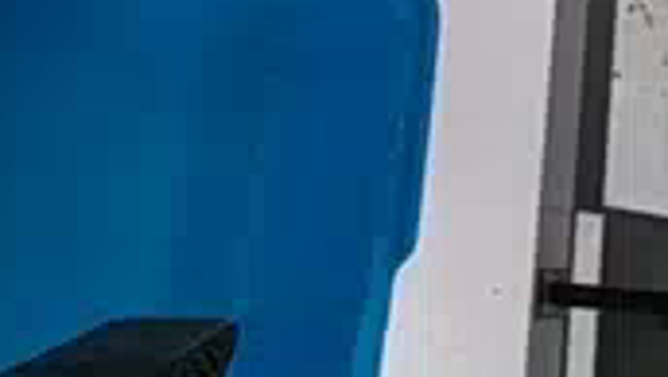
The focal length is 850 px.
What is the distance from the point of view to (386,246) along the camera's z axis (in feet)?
1.121

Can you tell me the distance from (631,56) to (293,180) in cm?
174.7

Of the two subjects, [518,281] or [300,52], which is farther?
[518,281]

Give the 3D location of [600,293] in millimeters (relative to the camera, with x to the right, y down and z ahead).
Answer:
(517, 211, 1623)

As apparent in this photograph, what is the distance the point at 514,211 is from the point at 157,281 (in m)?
0.223

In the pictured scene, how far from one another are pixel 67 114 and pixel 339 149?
10.0 cm

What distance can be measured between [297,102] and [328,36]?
3.1 centimetres

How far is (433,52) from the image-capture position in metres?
0.348

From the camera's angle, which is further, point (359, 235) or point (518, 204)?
point (518, 204)

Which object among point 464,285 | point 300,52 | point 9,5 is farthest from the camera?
point 464,285

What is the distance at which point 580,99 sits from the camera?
5.877ft

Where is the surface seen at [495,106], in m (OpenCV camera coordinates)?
(0.094, -0.047, 0.489)

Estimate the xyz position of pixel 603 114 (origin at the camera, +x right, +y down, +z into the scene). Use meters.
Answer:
(0.610, -0.163, 1.853)

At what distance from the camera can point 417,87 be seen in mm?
346

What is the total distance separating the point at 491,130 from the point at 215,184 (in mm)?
181

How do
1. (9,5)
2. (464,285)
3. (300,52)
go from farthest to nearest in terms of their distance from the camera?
1. (464,285)
2. (300,52)
3. (9,5)

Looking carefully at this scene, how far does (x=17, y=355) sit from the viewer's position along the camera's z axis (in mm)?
329

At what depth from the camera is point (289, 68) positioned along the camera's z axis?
0.372 m

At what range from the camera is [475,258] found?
0.479 meters

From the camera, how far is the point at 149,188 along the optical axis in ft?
1.177

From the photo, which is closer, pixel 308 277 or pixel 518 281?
pixel 308 277

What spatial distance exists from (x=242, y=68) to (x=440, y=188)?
5.44 inches

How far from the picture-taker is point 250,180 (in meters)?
0.375
